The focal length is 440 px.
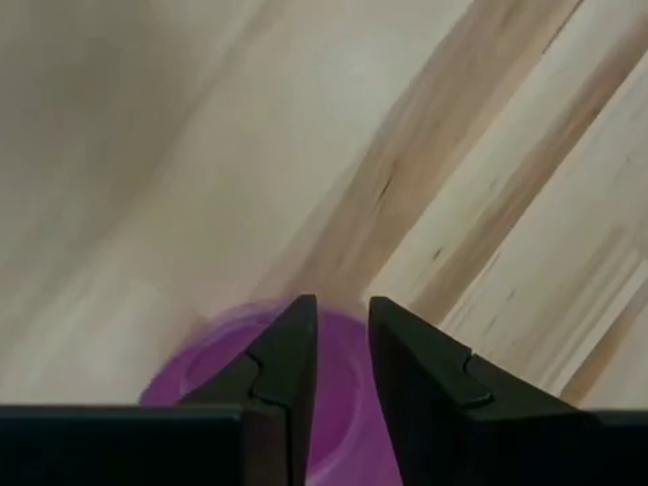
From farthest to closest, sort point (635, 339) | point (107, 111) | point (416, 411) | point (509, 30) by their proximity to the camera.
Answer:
point (635, 339) > point (509, 30) > point (107, 111) > point (416, 411)

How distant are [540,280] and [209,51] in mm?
177

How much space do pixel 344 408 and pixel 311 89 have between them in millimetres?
139

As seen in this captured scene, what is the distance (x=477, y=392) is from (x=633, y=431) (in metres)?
0.03

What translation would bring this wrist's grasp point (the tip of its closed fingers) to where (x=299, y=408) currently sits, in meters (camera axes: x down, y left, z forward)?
(0.006, 0.009, -0.041)

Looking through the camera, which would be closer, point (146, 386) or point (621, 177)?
point (146, 386)

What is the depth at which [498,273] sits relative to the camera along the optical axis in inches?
8.05

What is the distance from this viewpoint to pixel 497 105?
0.19 meters

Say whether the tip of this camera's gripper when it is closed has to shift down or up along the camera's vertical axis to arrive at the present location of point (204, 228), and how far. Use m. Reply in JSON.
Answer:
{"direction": "up", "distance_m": 0.026}

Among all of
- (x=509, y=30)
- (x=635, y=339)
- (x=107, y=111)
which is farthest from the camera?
(x=635, y=339)

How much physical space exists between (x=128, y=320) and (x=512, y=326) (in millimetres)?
173

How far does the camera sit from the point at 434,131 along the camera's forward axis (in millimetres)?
187

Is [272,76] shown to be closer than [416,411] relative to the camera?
No

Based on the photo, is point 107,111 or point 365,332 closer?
point 107,111

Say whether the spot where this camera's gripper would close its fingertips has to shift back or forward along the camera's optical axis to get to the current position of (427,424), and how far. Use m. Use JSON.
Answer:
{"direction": "back", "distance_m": 0.041}

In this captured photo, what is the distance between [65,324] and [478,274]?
7.00 inches

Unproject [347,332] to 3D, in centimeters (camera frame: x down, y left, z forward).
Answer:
(4.0, -1.0, 19.4)

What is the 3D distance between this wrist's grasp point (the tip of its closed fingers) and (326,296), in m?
0.08

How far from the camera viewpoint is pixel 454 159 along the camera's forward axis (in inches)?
7.52

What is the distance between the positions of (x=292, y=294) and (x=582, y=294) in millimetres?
142

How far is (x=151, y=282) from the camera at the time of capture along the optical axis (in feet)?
0.57

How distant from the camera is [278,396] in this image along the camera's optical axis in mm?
61

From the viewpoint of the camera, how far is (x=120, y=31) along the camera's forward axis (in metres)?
0.16

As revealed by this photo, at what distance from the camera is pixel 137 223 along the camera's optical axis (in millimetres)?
168

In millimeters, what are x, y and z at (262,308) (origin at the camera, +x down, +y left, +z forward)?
(28, 26, 184)

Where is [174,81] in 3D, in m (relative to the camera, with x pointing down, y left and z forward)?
(-0.061, 0.057, 0.163)

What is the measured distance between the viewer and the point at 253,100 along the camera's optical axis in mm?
170
